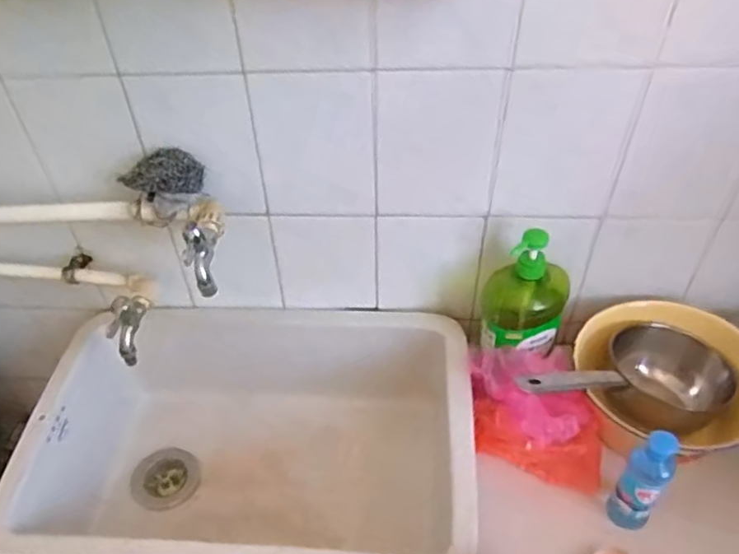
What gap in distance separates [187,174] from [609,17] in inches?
19.76

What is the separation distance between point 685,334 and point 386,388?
17.45 inches

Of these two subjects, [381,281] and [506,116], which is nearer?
[506,116]

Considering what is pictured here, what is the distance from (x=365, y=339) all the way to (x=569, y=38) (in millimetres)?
531

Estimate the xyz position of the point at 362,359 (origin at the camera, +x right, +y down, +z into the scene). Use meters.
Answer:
(-0.013, 0.140, 1.009)

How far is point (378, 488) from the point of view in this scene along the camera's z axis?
3.192 ft

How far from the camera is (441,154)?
2.532 feet

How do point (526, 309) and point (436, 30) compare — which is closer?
point (436, 30)

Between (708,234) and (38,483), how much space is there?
0.956m

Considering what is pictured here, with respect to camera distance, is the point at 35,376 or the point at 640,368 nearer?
the point at 640,368

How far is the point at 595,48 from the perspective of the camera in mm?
683

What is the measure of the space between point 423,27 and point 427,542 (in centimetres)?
73.0

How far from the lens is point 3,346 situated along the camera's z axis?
1.018 m

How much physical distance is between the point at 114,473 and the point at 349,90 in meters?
0.672

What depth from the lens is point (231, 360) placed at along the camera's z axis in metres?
0.977

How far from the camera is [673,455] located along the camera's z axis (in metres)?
0.664

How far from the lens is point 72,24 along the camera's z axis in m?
0.856

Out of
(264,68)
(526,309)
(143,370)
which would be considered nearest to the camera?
(264,68)

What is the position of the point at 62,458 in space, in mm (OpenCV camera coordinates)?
(-440, 259, 833)

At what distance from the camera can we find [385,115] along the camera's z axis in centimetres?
73.3

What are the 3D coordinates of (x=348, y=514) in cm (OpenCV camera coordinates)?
(-3.4, 38.9, 96.2)

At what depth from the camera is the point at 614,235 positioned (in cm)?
82.2

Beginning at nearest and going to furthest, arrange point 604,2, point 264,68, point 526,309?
1. point 604,2
2. point 264,68
3. point 526,309
